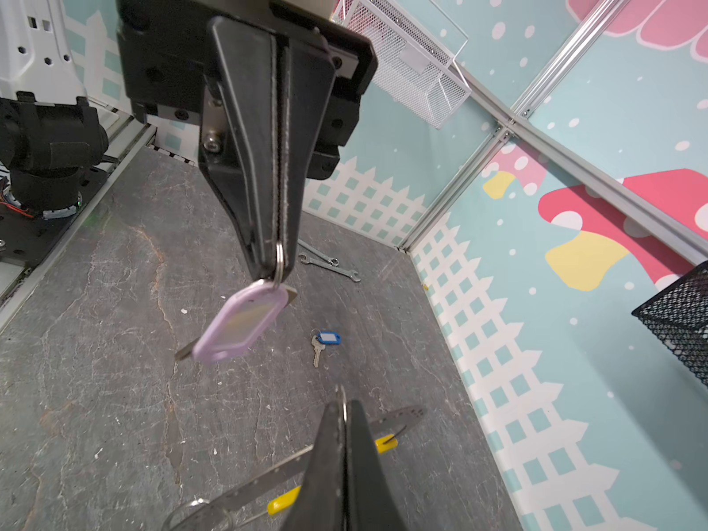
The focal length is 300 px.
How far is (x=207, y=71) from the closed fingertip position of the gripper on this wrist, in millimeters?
123

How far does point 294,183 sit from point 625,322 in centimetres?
60.7

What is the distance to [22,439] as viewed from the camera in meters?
0.251

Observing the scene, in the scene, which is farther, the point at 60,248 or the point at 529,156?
the point at 529,156

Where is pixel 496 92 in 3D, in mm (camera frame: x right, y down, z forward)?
(339, -387, 706)

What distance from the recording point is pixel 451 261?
81.7 centimetres

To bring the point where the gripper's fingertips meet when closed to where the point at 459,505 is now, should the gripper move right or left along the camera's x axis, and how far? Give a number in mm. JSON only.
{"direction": "right", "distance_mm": 159}

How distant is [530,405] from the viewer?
0.569m

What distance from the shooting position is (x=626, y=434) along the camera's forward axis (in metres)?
0.457

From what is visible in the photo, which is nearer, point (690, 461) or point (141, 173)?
point (690, 461)

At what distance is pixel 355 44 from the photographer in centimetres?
13.1

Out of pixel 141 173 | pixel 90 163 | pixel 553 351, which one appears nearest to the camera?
pixel 90 163

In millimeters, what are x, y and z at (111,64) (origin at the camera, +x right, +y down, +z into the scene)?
(-466, -361, 541)

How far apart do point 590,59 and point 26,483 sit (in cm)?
104.6

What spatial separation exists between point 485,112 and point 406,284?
445mm

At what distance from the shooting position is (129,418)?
0.300 meters

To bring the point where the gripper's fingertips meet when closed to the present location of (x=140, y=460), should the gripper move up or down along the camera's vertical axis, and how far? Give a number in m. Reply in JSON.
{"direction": "down", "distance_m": 0.129}

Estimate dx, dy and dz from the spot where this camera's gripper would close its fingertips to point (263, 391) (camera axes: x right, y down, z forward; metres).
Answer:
(-0.116, 0.109, 0.299)

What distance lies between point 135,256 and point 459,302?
2.230 feet

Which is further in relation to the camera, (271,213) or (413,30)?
(413,30)

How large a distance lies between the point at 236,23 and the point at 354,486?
13.0 cm

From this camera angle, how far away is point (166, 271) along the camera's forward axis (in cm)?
42.5

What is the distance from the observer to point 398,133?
2.395 feet

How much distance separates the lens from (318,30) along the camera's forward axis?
0.124 meters

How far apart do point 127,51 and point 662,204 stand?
694 mm

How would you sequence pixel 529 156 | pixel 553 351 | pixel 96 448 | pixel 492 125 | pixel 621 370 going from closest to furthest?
pixel 96 448, pixel 621 370, pixel 553 351, pixel 529 156, pixel 492 125

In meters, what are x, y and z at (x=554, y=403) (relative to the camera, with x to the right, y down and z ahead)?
(0.350, 0.226, 0.540)
